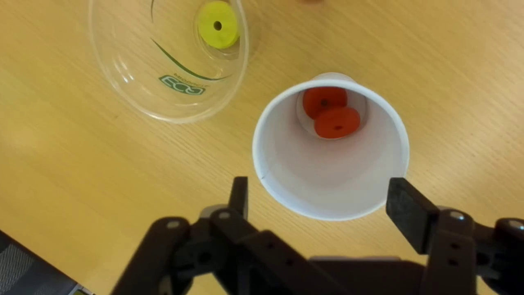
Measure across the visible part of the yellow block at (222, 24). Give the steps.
Physical size ≈ 3.5 cm
Opposite edges: (197, 26), (237, 23)
Apparent size = √((237 − 197)² + (26 − 23)²) = 40 px
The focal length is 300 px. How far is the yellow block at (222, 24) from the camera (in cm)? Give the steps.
Depth = focal length × physical size / apparent size = 300 × 3.5 / 40 = 26.2 cm
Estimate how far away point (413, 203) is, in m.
0.135
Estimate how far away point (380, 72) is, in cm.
25.1
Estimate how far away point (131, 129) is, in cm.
33.2
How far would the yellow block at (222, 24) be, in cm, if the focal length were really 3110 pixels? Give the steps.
Depth = focal length × physical size / apparent size = 3110 × 3.5 / 40 = 272.1 cm
